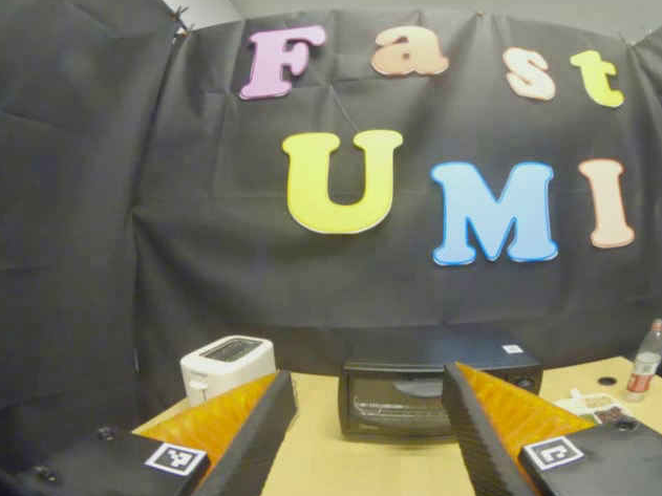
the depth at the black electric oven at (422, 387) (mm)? 504mm
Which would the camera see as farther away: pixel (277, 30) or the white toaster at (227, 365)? Pixel (277, 30)
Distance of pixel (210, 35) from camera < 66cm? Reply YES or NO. NO
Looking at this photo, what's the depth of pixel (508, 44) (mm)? 900mm
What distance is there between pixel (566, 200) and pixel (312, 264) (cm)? 79.2cm
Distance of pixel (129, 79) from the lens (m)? 0.870m
